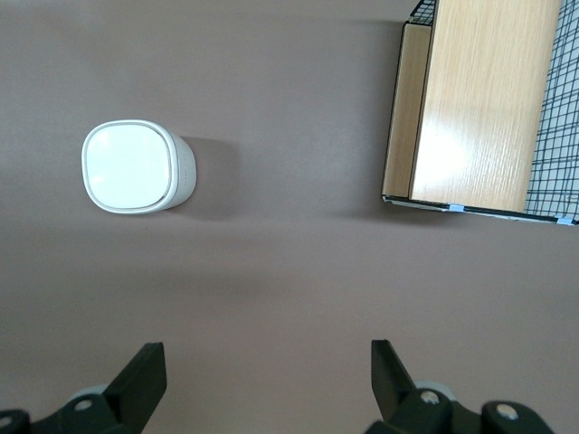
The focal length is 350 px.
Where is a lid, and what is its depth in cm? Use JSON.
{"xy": [128, 157], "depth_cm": 48.2}
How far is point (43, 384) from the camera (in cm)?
66.0
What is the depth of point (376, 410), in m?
0.669
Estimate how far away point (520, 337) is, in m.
0.654
